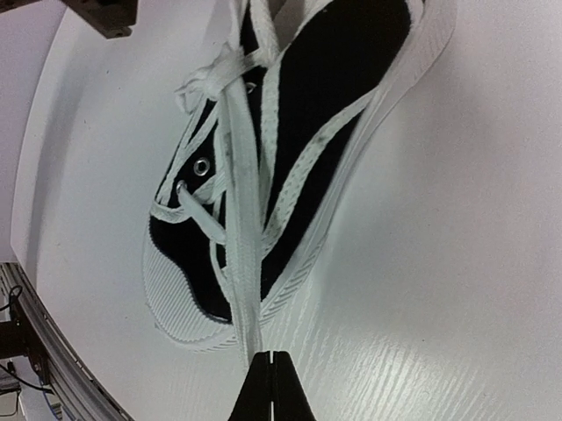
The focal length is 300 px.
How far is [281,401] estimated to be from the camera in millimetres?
64

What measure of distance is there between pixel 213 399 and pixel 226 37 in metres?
0.25

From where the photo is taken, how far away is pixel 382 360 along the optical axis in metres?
0.13

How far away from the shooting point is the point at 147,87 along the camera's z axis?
22.6 cm

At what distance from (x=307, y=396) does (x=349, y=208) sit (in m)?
0.11

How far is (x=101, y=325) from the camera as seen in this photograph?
25.3cm

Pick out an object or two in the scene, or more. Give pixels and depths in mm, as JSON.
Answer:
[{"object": "toe cap", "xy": [176, 307], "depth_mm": 195}]

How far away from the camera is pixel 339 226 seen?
14.5cm

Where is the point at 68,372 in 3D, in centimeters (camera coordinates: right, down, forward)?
(-27.6, 21.6, 29.8)

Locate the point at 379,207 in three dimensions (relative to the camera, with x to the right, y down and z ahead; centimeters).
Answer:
(4.9, -0.2, 13.5)

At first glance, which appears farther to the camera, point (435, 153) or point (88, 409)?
point (88, 409)

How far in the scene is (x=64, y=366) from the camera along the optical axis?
304mm

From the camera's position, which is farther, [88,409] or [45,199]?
[45,199]

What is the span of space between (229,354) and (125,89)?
246 mm

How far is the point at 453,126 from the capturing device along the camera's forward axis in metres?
0.12

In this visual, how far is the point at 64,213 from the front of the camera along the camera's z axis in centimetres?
30.0

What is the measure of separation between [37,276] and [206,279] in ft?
1.37

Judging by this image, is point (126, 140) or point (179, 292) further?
point (126, 140)
